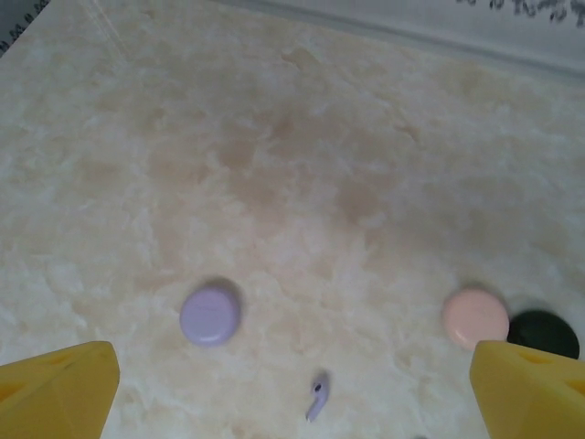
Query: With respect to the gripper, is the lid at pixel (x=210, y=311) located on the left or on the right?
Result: left
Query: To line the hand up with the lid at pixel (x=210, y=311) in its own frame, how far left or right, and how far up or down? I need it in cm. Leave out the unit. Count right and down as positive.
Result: [-6.8, 12.2]
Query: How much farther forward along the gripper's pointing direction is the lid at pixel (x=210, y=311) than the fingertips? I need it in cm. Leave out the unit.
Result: 16.7
